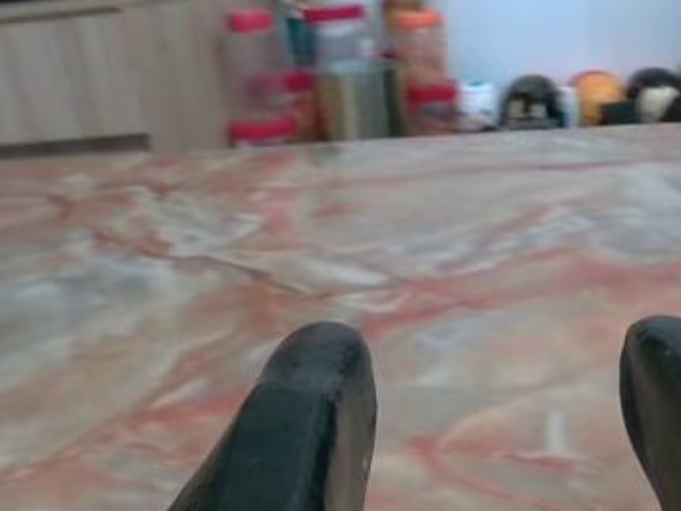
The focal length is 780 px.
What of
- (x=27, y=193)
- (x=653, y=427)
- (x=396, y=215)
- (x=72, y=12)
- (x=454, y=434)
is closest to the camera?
(x=653, y=427)

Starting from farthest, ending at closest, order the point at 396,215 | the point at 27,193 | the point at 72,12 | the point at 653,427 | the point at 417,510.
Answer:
1. the point at 72,12
2. the point at 27,193
3. the point at 396,215
4. the point at 417,510
5. the point at 653,427

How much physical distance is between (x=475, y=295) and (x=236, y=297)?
147 mm

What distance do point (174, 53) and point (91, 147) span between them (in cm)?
17.2

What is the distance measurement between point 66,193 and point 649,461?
0.756m

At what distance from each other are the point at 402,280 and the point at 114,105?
0.662m

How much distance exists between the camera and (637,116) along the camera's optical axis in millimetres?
1270

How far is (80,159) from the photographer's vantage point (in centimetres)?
88.6

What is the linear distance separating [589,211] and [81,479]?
0.389 m

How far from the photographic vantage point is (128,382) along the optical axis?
40.0 centimetres

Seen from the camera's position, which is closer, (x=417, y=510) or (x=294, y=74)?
(x=417, y=510)

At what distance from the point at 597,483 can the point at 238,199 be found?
470mm

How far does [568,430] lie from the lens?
1.020 feet

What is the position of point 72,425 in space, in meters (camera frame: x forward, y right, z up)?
(0.370, -0.123, -0.079)

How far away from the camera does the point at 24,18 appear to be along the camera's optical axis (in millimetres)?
993

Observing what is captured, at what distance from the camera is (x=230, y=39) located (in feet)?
4.044

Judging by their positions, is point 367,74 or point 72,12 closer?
point 72,12

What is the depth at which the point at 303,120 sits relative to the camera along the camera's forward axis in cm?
127.4

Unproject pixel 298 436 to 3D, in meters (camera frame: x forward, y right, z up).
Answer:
(0.069, -0.004, -0.016)

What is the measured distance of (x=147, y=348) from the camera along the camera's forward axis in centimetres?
43.5

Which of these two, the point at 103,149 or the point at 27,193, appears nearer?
the point at 27,193

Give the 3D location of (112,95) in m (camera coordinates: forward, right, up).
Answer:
(1.017, -0.283, 0.200)

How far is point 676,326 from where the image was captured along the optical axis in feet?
0.294
